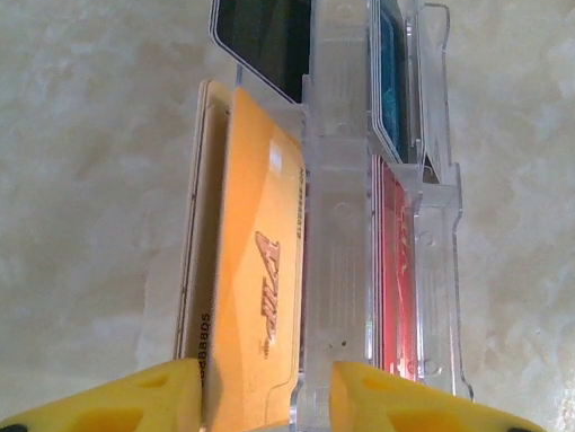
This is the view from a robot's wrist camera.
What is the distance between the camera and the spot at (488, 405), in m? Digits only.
0.208
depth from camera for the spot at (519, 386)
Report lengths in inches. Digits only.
8.3
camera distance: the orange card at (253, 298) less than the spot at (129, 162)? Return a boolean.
true
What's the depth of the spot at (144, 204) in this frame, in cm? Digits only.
23.0
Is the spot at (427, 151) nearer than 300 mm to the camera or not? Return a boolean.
true
